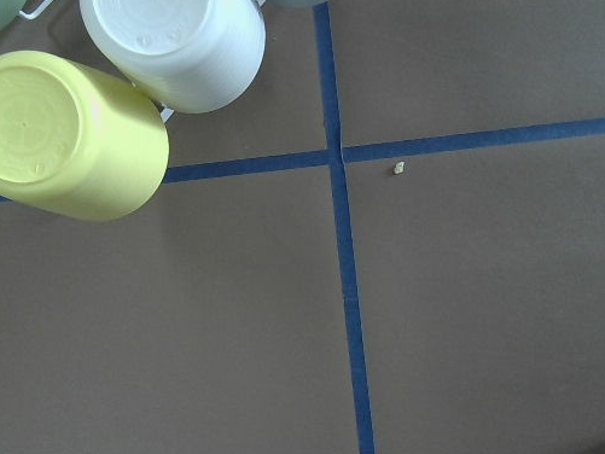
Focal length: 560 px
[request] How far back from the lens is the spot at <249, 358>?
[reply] 36.4 cm
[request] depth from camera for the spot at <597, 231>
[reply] 36.3 cm
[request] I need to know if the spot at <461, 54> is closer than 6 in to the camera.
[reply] nope
